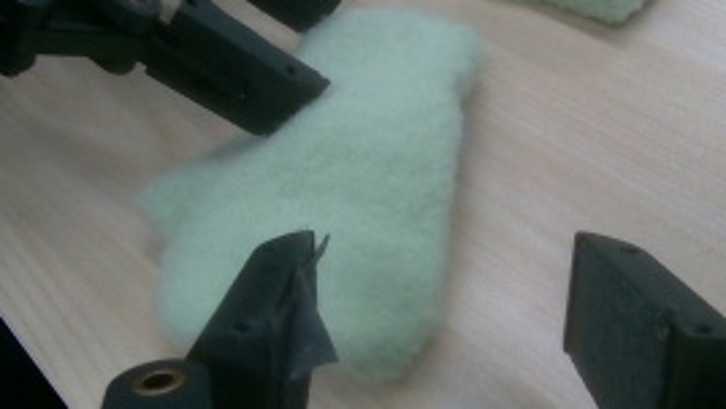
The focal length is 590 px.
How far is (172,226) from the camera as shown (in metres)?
0.165

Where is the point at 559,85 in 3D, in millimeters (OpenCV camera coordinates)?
(60, -36, 179)

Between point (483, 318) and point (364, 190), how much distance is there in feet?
0.140

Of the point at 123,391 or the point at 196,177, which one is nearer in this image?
the point at 123,391

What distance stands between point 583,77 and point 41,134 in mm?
179

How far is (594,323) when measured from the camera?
0.085m

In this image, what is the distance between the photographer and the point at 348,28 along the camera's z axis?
178 mm

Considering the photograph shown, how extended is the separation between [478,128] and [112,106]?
12.4 cm

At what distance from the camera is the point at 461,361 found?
0.137 metres

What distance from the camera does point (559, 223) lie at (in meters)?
0.153

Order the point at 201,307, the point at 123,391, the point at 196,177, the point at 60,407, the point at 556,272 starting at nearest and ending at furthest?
the point at 123,391, the point at 201,307, the point at 556,272, the point at 196,177, the point at 60,407

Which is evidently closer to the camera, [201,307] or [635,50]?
[201,307]

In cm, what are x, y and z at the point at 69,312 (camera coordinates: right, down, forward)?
(-8.1, 3.0, 16.4)

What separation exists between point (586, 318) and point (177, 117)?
0.500ft

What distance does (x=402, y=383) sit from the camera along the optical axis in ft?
0.450

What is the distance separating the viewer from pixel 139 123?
20.0 centimetres

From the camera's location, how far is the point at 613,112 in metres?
0.170

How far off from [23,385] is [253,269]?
0.712ft

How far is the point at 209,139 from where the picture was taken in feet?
0.624

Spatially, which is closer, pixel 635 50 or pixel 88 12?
pixel 88 12

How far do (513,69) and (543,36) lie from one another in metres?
0.017

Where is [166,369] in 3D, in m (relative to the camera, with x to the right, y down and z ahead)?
(-0.023, 0.020, 0.069)

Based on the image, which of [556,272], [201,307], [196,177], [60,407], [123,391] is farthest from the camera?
[60,407]
